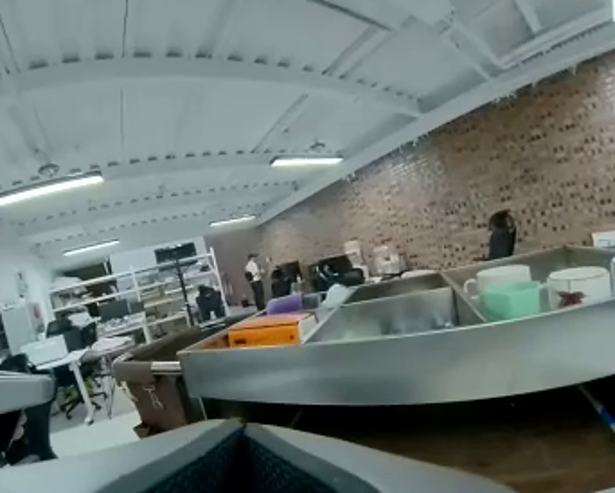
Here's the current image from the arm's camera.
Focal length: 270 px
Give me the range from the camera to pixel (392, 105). 322 cm
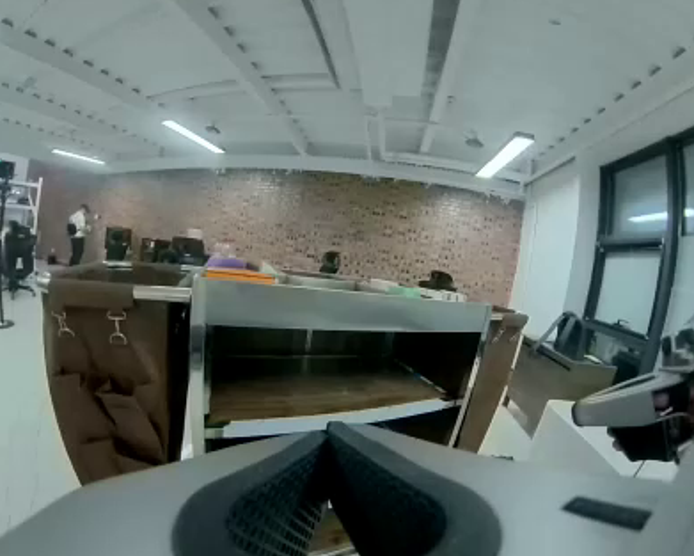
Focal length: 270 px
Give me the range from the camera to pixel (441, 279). 287 cm
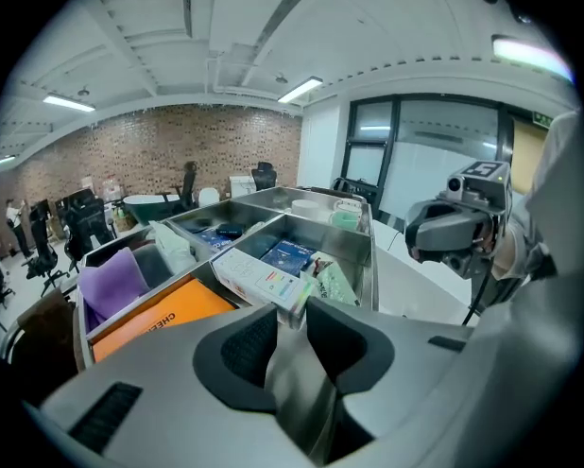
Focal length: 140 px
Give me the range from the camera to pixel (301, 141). 340 cm
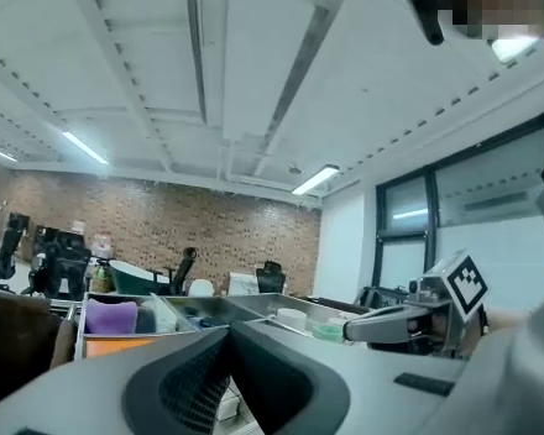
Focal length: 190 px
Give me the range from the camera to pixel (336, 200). 390 cm
